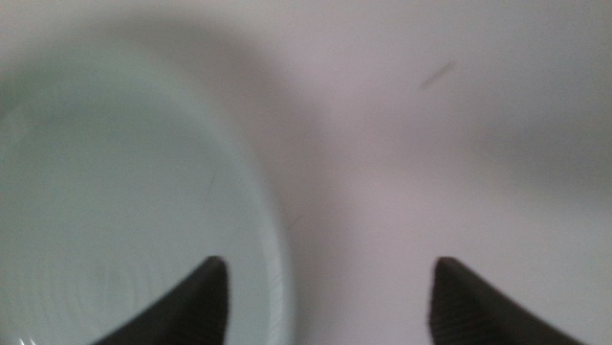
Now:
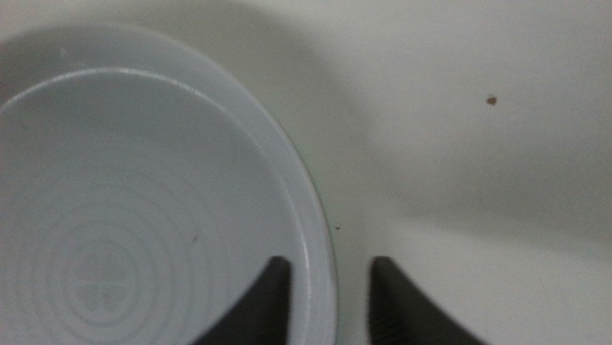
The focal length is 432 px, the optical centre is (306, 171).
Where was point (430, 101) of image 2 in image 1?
[354, 111]
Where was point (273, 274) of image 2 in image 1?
on the gripper
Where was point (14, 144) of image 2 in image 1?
[4, 196]
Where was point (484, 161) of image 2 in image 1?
[408, 161]
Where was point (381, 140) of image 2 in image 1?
[316, 153]
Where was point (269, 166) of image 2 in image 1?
[221, 188]
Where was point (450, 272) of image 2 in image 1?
[390, 265]
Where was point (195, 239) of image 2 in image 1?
[168, 260]
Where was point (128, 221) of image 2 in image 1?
[109, 252]
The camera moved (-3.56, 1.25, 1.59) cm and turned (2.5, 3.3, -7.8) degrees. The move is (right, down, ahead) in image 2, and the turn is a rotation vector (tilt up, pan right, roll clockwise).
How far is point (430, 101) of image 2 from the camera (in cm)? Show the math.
Same point in image 1: (354, 111)
Lens distortion: small
Without the rotation = (354, 111) rotated by (-2.5, -3.3, 7.8) degrees = (335, 136)
Disparity in x = 335 − 430 = -95 px
Pixels from centre = 335 − 306 = 29 px
Depth = (focal length × move right − pixels from centre × move ahead) / disparity = (432 × (-3.56) − 29 × 1.59) / (-95) = (-1537.92 − 46.11) / (-95) = -1584.03 / (-95) = 16.7 cm
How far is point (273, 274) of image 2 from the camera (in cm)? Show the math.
Same point in image 1: it moves with the camera, so can't triangulate
Estimated depth ≈ 10.2 cm
